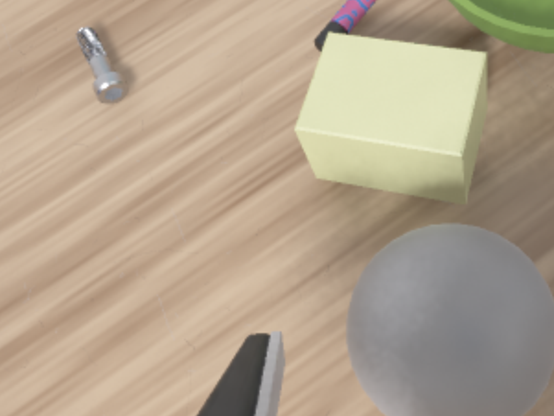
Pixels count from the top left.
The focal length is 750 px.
* **the bolt at [102, 69] depth estimate:** 29.5 cm
* **d(the block at [396, 116], the ball at [451, 332]):** 7.7 cm
* **the spot at pixel [326, 405] distance from the spot at pixel [516, 317]:** 7.6 cm
* **nearer item, the ball at [451, 332] vs the block at [396, 116]:** the ball
* **the spot at pixel [451, 398]–the bolt at [102, 69] distance:** 18.8 cm
* **the spot at pixel [516, 400] camera distance:** 17.8 cm
* **the spot at pixel [288, 289] range from camera:** 24.8 cm
* **closer: the spot at pixel [451, 398] or the spot at pixel [319, 391]:** the spot at pixel [451, 398]
